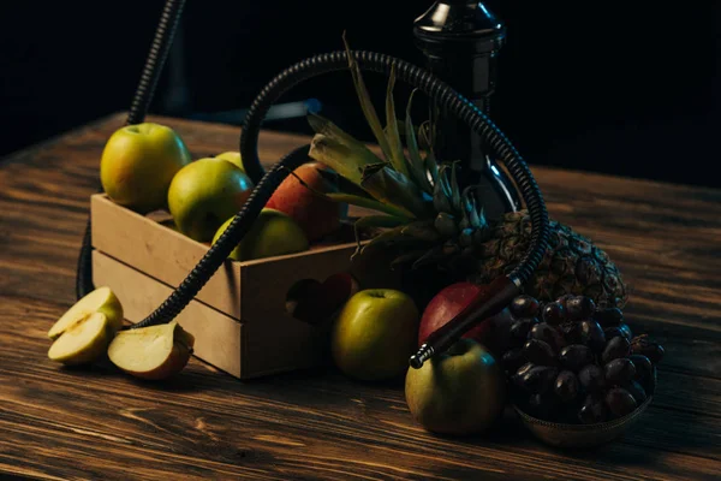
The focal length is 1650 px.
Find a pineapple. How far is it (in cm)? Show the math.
Position in the image: (448, 212)
Opposite edges: (309, 120), (621, 306)
Span in pixels = sqrt((621 - 309)**2 + (306 - 120)**2) = 363 px
Real span ~ 31.9 cm
Distance = focal length * real span / span in pixels = 1650 * 31.9 / 363 = 145.0 cm
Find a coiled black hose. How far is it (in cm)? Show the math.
Position in the image: (297, 159)
Opposite edges: (135, 325), (502, 134)
Span in pixels = sqrt((502 - 135)**2 + (325 - 134)**2) = 414 px
Real span ~ 35.3 cm
Distance = focal length * real span / span in pixels = 1650 * 35.3 / 414 = 140.7 cm
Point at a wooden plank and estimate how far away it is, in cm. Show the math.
Position in the image: (191, 318)
Opposite edges: (93, 262), (243, 366)
Span in pixels = sqrt((243 - 93)**2 + (366 - 262)**2) = 183 px
Real span ~ 16.2 cm
Distance = focal length * real span / span in pixels = 1650 * 16.2 / 183 = 146.1 cm
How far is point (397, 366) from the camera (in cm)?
139.5
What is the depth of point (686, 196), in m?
1.939
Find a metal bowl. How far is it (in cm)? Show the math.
Position in the image: (582, 431)
Opposite edges: (534, 434), (639, 417)
Span in pixels = sqrt((639 - 534)**2 + (434 - 417)**2) = 106 px
Real span ~ 8.3 cm
Distance = focal length * real span / span in pixels = 1650 * 8.3 / 106 = 129.2 cm
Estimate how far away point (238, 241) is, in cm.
138.7
